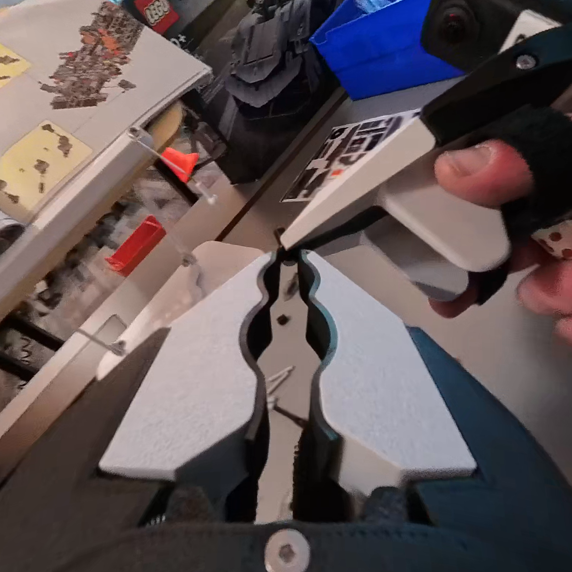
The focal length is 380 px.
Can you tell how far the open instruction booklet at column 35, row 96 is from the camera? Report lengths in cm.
35.5 centimetres
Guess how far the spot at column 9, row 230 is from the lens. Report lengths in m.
0.299 metres
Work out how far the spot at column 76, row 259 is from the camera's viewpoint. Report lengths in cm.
372.6 centimetres
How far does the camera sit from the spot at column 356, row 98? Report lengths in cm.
55.9 centimetres
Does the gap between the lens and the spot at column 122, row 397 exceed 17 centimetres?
no
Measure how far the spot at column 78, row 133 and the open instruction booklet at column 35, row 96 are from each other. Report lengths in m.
0.058 metres
